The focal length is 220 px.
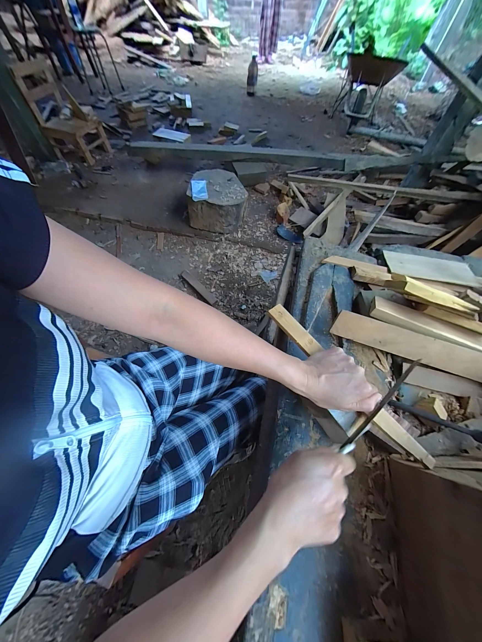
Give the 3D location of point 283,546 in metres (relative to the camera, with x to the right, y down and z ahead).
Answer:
(0.040, 0.215, 0.205)

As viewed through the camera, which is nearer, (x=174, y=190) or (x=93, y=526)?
(x=93, y=526)

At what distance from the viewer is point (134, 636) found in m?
0.17

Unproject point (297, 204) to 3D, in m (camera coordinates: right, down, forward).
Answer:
(0.431, -0.898, 1.659)

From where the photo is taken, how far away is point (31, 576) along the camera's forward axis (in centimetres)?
13.3

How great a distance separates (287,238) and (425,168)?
34.93 inches

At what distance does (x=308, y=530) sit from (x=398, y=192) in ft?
5.26

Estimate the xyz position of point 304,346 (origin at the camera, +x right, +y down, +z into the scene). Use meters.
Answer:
(0.105, 0.043, 0.360)

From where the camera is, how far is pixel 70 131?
1.64m

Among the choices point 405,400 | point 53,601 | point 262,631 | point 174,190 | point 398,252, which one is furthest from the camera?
point 174,190

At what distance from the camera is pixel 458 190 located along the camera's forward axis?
4.021ft

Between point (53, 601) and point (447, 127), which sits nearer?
point (53, 601)

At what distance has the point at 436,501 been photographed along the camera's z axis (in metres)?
0.26

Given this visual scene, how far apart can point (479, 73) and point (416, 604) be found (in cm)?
189.3

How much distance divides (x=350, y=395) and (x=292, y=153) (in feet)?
6.65

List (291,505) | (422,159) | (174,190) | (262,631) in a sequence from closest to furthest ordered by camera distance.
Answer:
(291,505) < (262,631) < (422,159) < (174,190)

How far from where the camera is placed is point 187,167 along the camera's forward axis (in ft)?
5.98

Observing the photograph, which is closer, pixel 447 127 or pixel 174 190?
pixel 447 127

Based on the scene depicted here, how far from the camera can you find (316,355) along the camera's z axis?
346 mm

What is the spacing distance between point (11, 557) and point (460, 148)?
207.0 centimetres

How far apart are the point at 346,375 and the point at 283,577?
28.0cm

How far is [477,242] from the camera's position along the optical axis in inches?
44.04

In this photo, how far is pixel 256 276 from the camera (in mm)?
1332
